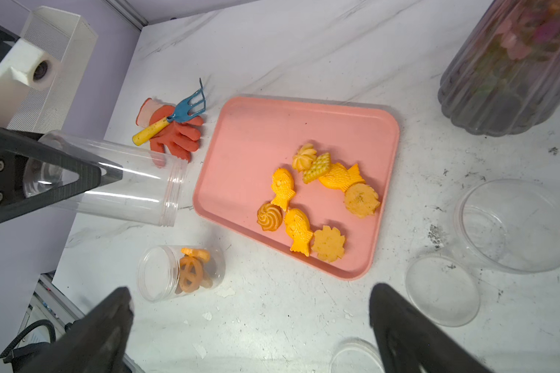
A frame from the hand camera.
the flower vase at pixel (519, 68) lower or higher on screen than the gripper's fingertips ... higher
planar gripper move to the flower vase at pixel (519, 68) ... right 8.7 inches, up 2.3 inches
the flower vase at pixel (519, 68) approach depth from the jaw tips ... 6.0 inches
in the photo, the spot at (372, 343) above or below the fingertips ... below
